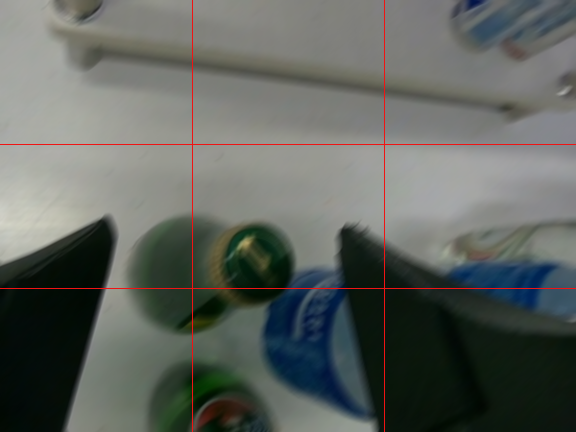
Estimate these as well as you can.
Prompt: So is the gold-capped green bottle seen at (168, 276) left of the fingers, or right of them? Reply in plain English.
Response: Compared with the jaws, the gold-capped green bottle seen at (168, 276) is off to the left.

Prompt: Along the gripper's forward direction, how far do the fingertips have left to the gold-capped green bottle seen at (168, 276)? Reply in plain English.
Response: Measured along the approach axis, the fingertips are short of the gold-capped green bottle seen at (168, 276) by 0.6 centimeters.

